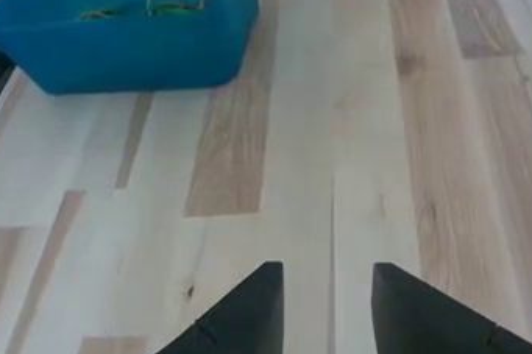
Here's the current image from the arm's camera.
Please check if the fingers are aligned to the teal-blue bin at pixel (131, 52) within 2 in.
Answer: No.
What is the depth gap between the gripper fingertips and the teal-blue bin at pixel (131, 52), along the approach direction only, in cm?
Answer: Roughly 27.3 cm.
